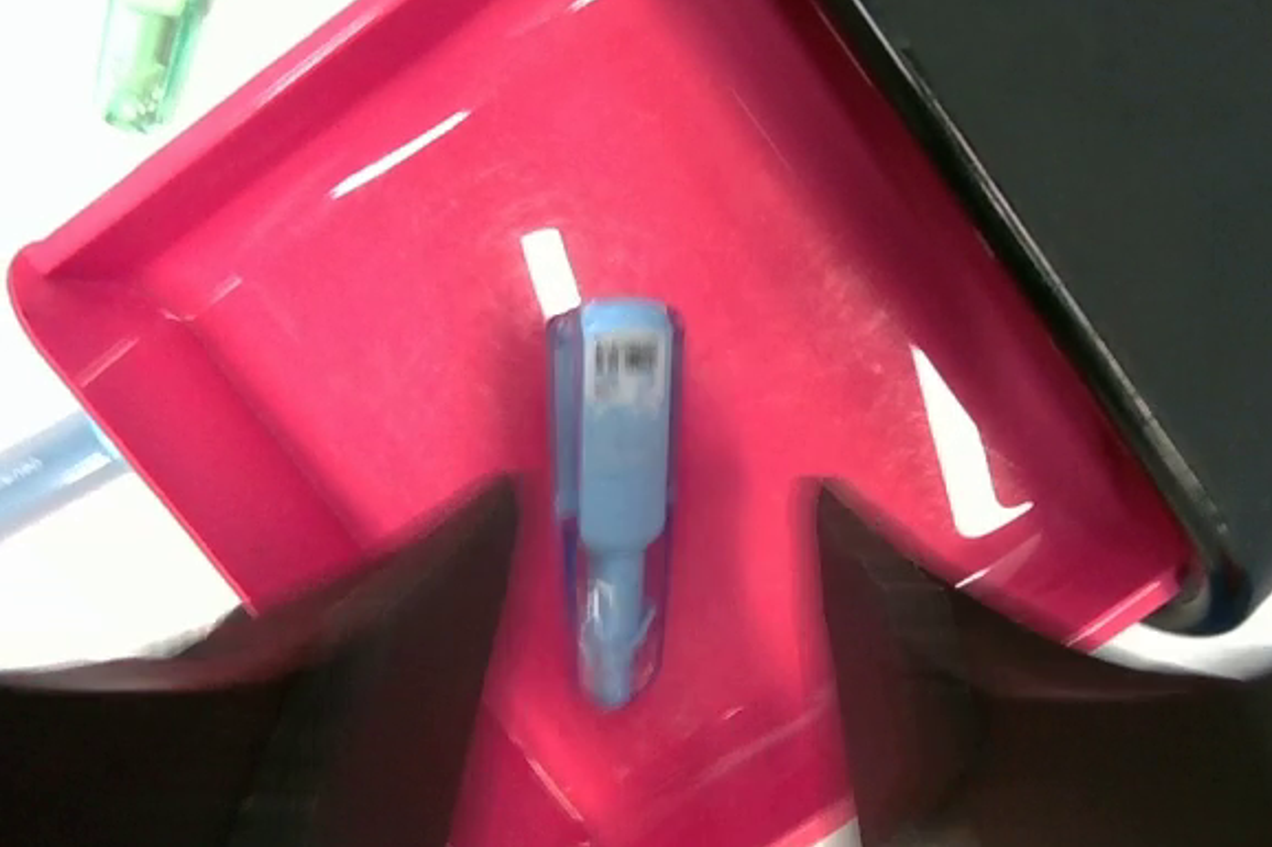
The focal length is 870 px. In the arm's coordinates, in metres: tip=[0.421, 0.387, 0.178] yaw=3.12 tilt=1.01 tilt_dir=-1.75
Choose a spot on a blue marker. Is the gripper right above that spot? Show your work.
Blue marker: pixel (619, 452)
Where the gripper would land: (642, 492)
Gap right in the picture ≈ -0.005 m
Gap up in the picture ≈ 0.007 m
Picture right, in the arm's axes = (cos(yaw), sin(yaw)) = (cos(3.12), sin(3.12)) = (-1.000, 0.022)
Picture up, in the arm's axes = (-sin(yaw), cos(yaw)) = (-0.022, -1.000)
Move = gap right × picture right + gap up × picture up = -0.005 × (-1.000, 0.022) + 0.007 × (-0.022, -1.000) = (0.005, -0.007) m
New position = tip + move = (0.421, 0.387) + (0.005, -0.007) = (0.426, 0.380) m
Distance to move = √(0.005² + (-0.007)²) = 0.009 m
Lined up (within 0.02 m)? 0.009 < 0.02, so yes
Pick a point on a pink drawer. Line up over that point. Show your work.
Pink drawer: pixel (876, 298)
Where the gripper would land: (642, 492)
Gap right in the picture ≈ 0.046 m
Gap up in the picture ≈ 0.039 m
Picture right, in the arm's axes = (cos(yaw), sin(yaw)) = (cos(3.12), sin(3.12)) = (-1.000, 0.022)
Picture up, in the arm's axes = (-sin(yaw), cos(yaw)) = (-0.022, -1.000)
Move = gap right × picture right + gap up × picture up = 0.046 × (-1.000, 0.022) + 0.039 × (-0.022, -1.000) = (-0.047, -0.038) m
New position = tip + move = (0.421, 0.387) + (-0.047, -0.038) = (0.374, 0.349) m
Distance to move = √((-0.047)² + (-0.038)²) = 0.060 m
Lined up before moving (within 0.02 m)? 0.060 ≥ 0.02, so no
